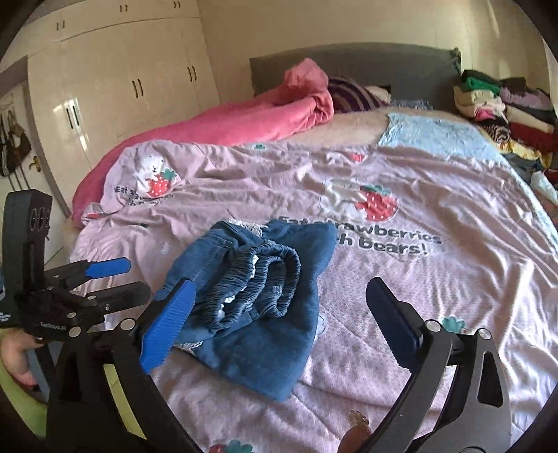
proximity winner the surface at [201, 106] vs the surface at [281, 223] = The surface at [281, 223]
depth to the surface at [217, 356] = 17.3cm
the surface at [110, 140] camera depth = 153.9cm
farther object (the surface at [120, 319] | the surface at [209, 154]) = The surface at [209, 154]
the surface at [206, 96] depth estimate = 239.5cm
